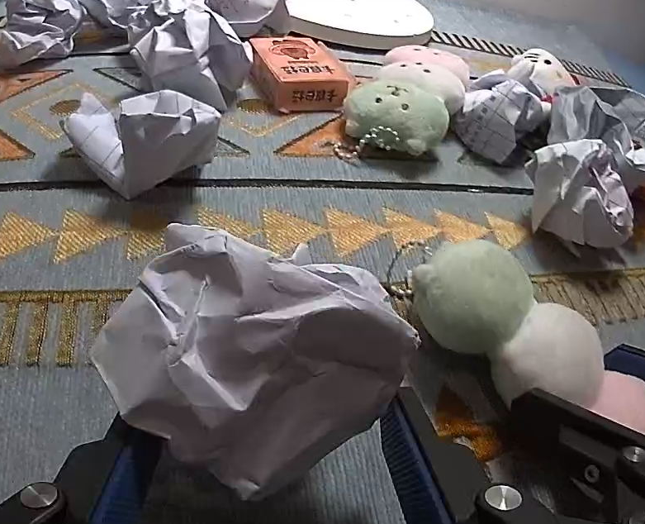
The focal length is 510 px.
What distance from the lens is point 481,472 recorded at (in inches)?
3.42

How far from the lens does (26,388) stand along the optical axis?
5.12 inches

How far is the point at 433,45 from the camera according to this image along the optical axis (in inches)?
14.81

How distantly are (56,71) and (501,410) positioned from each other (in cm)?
28.2

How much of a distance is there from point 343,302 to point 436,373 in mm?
89

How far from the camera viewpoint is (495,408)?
0.162 metres

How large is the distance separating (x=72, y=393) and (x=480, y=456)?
0.419ft

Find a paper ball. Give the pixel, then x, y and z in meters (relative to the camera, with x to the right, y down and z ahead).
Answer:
(253,357), at (-0.012, 0.016, 0.085)

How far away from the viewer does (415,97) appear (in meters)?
0.235

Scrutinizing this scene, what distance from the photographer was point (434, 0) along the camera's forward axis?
1.525 ft

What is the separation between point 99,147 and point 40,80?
0.106 metres

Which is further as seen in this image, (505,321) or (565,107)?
(565,107)

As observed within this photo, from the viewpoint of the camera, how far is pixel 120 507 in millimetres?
77

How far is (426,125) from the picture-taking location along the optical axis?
232 mm

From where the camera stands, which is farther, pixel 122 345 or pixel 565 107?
pixel 565 107

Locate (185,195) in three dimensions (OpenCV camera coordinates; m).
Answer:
(-0.055, -0.027, 0.200)

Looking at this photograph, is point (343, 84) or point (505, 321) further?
point (343, 84)

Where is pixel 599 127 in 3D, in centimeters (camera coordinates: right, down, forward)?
(14.7, -7.0, 23.3)
